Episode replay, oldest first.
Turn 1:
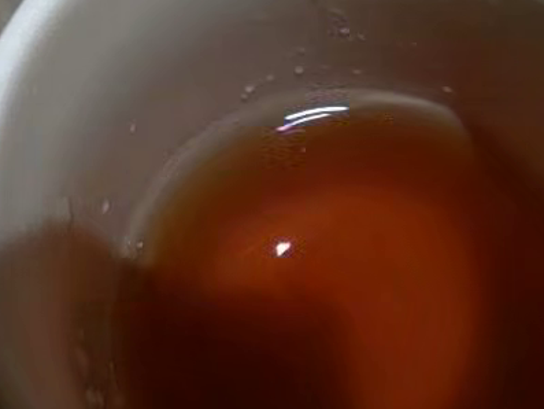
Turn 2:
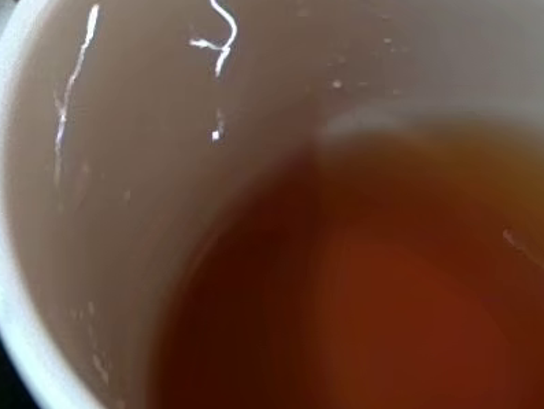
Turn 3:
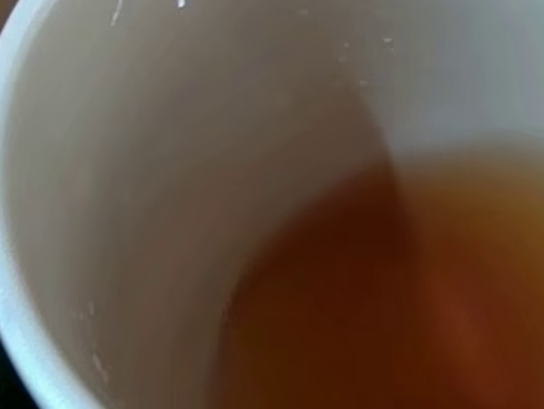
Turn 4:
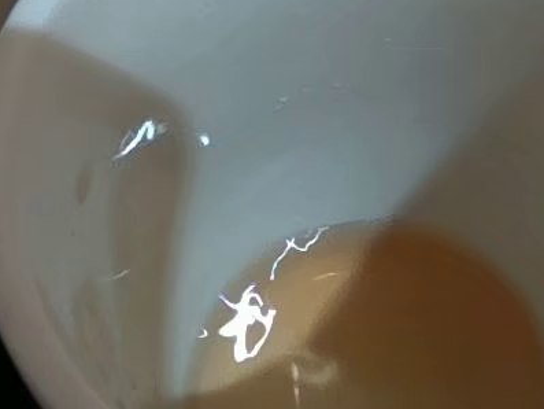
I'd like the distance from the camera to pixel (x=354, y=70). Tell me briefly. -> 13.9 centimetres, roughly.
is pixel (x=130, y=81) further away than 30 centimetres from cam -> No.
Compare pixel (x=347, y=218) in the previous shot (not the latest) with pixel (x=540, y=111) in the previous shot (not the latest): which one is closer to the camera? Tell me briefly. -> pixel (x=540, y=111) in the previous shot (not the latest)
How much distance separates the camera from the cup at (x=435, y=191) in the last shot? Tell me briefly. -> 15.8 centimetres.
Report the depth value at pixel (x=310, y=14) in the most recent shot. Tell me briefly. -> Close to 12.8 centimetres.
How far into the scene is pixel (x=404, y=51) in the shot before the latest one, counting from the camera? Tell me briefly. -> About 13.1 centimetres from the camera.
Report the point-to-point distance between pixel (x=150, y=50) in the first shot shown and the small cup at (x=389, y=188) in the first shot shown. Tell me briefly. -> Somewhere around 3.2 centimetres.
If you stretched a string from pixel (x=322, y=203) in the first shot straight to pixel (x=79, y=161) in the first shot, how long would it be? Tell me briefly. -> About 3.1 centimetres.
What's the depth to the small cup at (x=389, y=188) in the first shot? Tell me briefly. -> 9.7 centimetres from the camera.
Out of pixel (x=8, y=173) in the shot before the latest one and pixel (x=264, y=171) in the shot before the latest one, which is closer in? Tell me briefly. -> pixel (x=8, y=173) in the shot before the latest one
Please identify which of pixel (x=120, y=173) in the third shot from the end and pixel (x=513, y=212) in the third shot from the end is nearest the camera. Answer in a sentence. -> Pixel (x=120, y=173) in the third shot from the end is closer to the camera.
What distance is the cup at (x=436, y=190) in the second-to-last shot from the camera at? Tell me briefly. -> About 14.7 centimetres from the camera.
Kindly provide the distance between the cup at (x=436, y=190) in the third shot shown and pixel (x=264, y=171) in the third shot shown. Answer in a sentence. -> It comes to 2.9 centimetres.
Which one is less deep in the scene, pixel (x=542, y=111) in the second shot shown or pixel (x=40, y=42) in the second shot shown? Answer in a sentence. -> Pretty sure it's pixel (x=40, y=42) in the second shot shown.
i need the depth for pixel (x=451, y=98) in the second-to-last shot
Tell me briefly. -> 13.6 centimetres or so.
